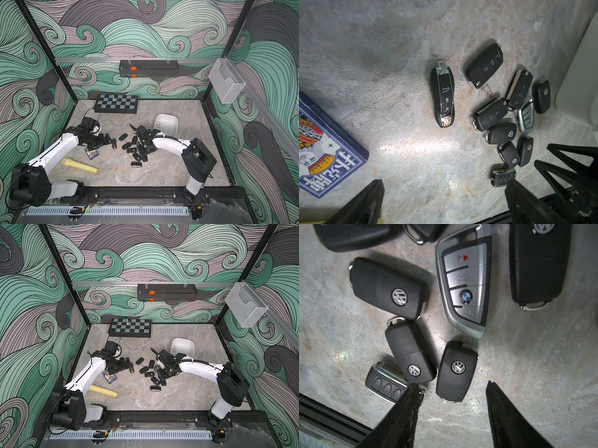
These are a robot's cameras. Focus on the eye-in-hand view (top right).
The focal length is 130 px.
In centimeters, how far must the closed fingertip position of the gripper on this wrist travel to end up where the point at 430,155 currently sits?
10.3

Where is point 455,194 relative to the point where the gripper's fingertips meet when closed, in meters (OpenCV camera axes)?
(0.017, 0.095, 0.142)

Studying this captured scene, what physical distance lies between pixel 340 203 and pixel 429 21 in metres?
0.240

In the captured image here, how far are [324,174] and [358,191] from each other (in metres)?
0.054

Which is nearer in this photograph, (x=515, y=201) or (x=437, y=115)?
(x=515, y=201)

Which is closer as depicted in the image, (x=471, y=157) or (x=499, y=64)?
(x=499, y=64)

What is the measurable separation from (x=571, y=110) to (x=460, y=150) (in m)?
0.254

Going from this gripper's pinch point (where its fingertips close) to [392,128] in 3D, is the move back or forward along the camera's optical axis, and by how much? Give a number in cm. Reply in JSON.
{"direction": "forward", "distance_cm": 6.6}

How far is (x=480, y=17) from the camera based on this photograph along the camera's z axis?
0.575 ft

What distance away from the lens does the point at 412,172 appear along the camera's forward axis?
187 mm

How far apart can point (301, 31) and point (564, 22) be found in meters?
0.386

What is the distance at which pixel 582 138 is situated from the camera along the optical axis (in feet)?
1.348

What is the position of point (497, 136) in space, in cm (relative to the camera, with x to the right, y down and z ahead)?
(8.5, 4.1, 22.4)

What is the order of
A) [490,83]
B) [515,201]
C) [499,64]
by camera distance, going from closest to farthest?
[515,201]
[499,64]
[490,83]

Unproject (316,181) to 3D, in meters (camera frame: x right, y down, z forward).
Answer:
(-0.135, 0.067, 0.122)

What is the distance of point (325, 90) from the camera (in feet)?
0.405

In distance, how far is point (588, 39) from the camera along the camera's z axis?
0.271 m

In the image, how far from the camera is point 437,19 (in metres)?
0.153

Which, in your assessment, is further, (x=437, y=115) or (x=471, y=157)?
(x=471, y=157)

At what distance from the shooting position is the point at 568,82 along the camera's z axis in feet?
0.918

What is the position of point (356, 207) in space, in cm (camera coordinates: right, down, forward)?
(-5.0, 4.8, 6.5)

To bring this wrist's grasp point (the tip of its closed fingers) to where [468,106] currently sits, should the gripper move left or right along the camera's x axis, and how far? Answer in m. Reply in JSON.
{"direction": "right", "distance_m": 0.034}

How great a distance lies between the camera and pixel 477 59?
17.7 centimetres

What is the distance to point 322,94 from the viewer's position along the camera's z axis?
0.403 ft

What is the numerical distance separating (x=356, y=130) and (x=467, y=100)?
15.2cm

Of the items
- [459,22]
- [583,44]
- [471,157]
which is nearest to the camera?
[459,22]

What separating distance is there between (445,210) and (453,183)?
56 mm
